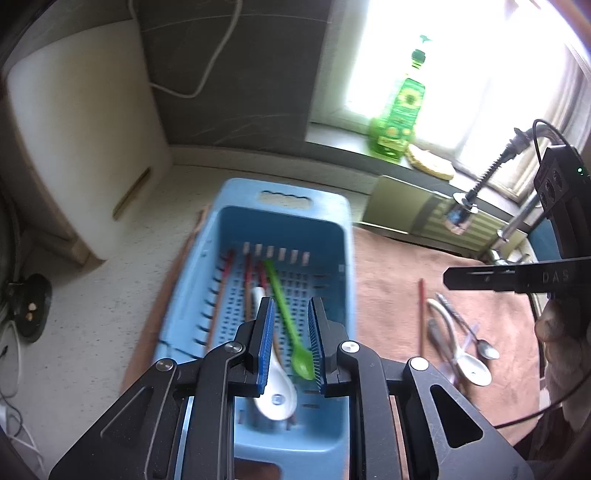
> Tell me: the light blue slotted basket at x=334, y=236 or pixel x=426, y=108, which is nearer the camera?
the light blue slotted basket at x=334, y=236
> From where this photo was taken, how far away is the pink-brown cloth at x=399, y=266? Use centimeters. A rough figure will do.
33 cm
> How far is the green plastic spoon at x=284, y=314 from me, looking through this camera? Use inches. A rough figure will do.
11 in
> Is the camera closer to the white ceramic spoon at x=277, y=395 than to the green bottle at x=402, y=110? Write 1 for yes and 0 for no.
1
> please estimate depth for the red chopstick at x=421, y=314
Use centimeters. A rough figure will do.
28 cm
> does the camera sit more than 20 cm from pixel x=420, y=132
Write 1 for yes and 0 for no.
1
